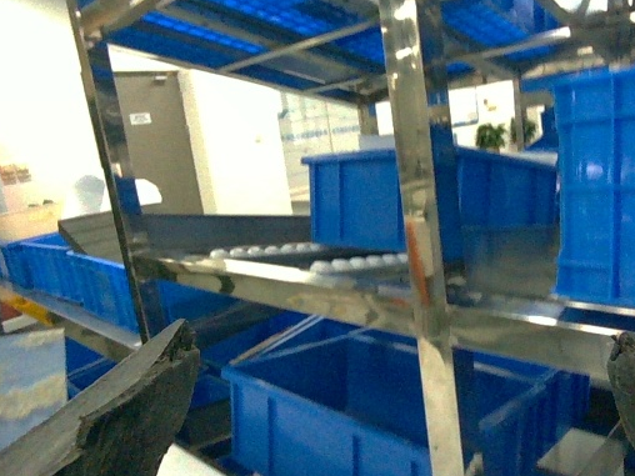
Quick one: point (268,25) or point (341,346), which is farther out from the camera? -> point (341,346)
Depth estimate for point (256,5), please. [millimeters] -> ~849 millimetres
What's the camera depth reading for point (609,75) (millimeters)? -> ~332 millimetres
